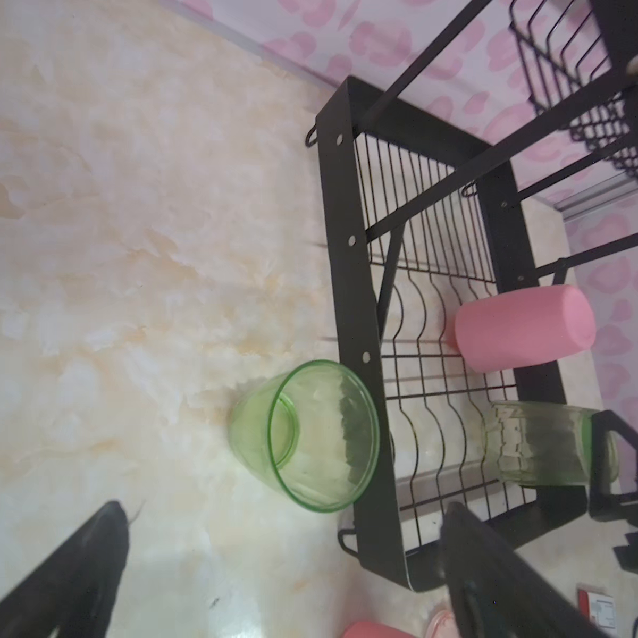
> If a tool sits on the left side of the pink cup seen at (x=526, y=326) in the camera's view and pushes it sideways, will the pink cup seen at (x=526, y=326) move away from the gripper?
Yes
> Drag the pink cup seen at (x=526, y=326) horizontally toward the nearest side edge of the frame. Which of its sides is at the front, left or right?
Right
